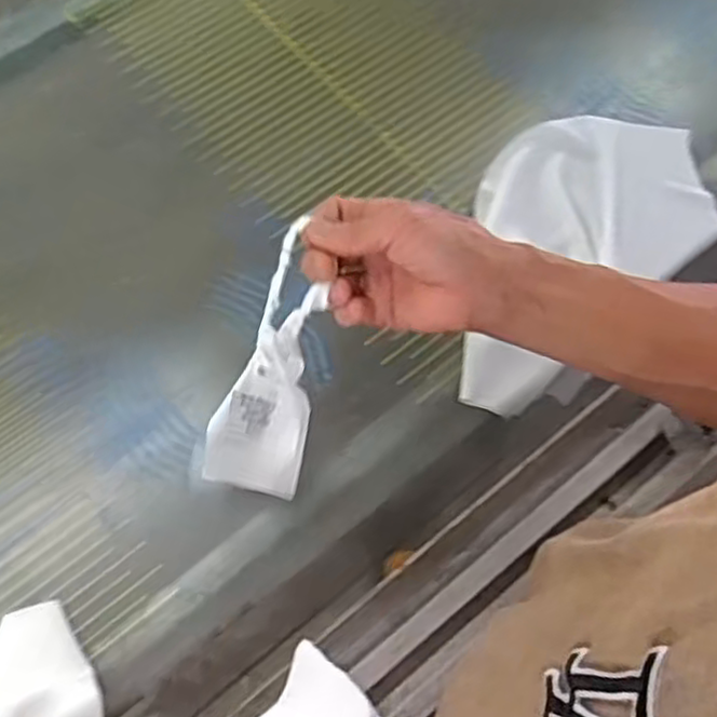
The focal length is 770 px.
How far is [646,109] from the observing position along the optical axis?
70.9 centimetres

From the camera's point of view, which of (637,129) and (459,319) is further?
(637,129)

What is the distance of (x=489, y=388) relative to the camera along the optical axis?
57.7 cm

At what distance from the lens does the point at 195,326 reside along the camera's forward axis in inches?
23.42

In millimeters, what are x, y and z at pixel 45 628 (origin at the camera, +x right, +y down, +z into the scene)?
(-207, 179, 488)

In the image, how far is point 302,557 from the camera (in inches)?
21.06

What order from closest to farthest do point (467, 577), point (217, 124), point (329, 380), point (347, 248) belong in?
point (347, 248) < point (467, 577) < point (329, 380) < point (217, 124)

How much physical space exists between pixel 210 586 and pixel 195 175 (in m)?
0.34

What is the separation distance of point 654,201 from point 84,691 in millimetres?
571

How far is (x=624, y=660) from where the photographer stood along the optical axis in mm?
280

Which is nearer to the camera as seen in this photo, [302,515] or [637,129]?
[302,515]

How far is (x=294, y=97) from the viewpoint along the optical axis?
67.3 centimetres

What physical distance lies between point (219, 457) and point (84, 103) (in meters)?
0.35

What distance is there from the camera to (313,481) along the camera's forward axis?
545 mm

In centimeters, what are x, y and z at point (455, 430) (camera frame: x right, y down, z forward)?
(6.9, 5.3, 57.2)

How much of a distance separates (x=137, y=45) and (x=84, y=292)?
24.7 centimetres

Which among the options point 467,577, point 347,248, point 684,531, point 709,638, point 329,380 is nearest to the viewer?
point 709,638

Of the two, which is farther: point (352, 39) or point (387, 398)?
point (352, 39)

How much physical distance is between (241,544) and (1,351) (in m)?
0.24

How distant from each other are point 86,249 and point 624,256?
44.1 centimetres

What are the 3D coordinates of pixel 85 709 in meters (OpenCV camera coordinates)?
(-0.160, 0.206, 0.436)

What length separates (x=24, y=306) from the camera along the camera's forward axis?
22.75 inches

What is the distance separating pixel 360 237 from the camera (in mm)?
451
